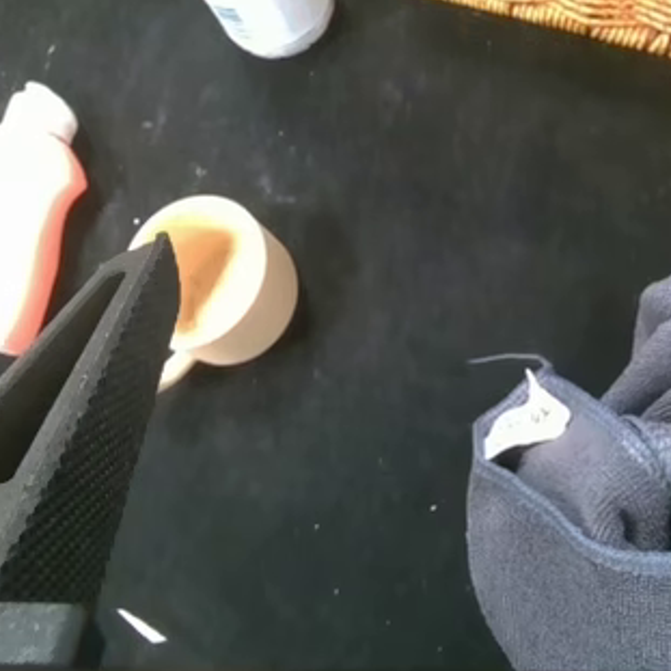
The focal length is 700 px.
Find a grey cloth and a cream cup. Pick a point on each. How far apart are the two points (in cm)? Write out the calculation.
Grey cloth: pixel (626, 566), depth ≈ 16.5 cm
Cream cup: pixel (238, 275), depth ≈ 23.7 cm
Gap across the image ≈ 12.8 cm
Depth gap = 23.7 - 16.5 = 7.2 cm
Straight-line distance = √(gap across the image² + depth gap²) = √(12.8² + 7.2²) = 14.7 cm
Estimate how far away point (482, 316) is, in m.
0.25
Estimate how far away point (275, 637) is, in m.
0.24
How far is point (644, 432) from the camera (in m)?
0.18
